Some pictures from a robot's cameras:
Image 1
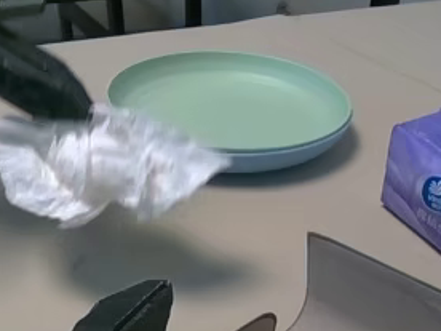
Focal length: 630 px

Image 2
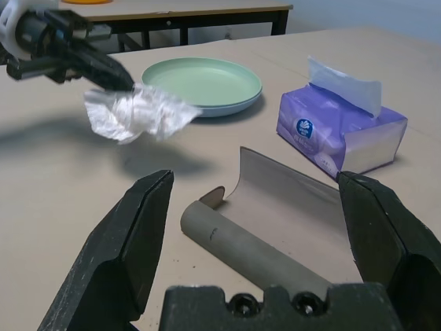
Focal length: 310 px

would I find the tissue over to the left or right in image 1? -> left
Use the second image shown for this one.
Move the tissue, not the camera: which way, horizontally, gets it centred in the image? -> right
